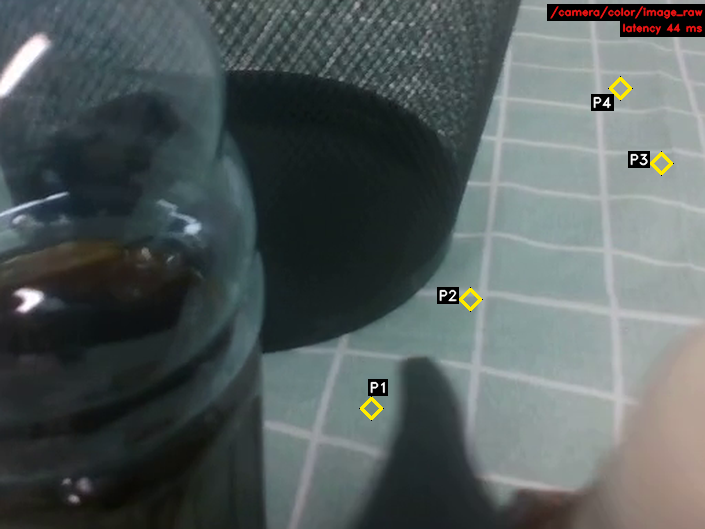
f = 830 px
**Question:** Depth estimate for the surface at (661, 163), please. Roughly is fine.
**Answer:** 0.49 m

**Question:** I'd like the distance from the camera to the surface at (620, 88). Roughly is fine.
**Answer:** 0.55 m

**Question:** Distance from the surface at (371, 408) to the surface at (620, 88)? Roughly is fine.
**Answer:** 0.32 m

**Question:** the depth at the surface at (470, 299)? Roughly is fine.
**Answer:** 0.40 m

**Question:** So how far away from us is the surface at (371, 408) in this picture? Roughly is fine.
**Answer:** 0.33 m

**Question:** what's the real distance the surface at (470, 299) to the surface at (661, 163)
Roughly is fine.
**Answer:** 0.17 m

